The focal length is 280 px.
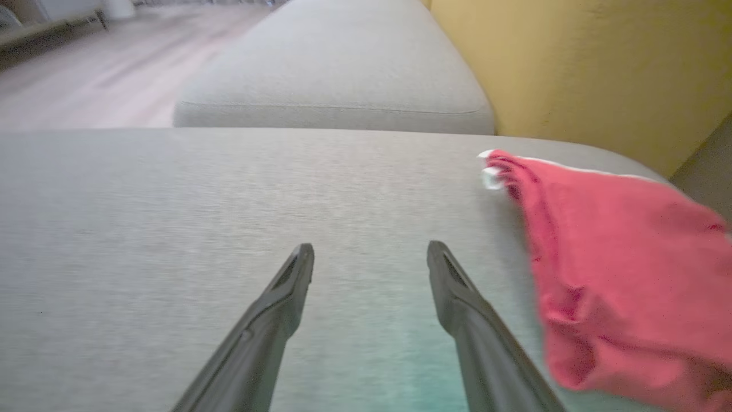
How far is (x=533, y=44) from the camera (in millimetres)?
410

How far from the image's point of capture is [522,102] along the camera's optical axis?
1.442 feet

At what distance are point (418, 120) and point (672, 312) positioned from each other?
15.23 inches

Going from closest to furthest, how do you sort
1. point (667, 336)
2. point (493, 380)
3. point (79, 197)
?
1. point (493, 380)
2. point (667, 336)
3. point (79, 197)

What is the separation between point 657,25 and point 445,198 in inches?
14.14

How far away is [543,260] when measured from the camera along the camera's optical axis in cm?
14.4

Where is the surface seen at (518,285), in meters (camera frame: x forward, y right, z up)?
(0.167, 0.091, -0.033)

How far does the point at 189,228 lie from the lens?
0.600ft

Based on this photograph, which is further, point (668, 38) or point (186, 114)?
point (186, 114)

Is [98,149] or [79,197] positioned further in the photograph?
[98,149]

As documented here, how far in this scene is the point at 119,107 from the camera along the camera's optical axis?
3.836 feet

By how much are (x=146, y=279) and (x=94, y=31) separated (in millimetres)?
3212

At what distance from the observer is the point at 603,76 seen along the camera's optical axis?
35.3 cm

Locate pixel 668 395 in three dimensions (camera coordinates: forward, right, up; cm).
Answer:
(11.6, 13.3, -7.3)

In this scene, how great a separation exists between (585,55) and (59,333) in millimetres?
557

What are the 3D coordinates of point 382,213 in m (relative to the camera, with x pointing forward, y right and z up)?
(0.202, 0.011, 0.011)

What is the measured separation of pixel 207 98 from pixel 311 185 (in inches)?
13.76

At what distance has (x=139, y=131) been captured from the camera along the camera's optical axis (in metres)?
0.288

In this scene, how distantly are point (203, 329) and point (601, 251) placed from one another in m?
0.199

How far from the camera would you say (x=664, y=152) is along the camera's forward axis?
1.387 feet

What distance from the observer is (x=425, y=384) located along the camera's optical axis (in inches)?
5.05

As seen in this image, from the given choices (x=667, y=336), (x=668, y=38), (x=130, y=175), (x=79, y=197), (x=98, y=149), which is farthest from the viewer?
(x=668, y=38)

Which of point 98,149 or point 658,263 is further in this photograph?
point 98,149
